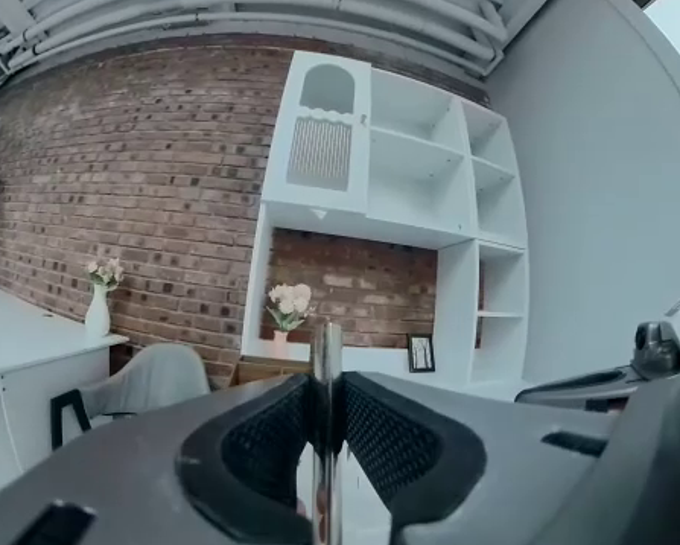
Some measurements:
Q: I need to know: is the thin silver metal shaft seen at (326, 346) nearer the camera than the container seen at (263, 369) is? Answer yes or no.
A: Yes
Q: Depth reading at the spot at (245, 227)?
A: 34.6 in
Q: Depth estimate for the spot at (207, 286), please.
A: 32.7 in
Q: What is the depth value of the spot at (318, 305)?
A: 36.0 in
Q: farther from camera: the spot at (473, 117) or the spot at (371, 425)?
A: The spot at (473, 117)
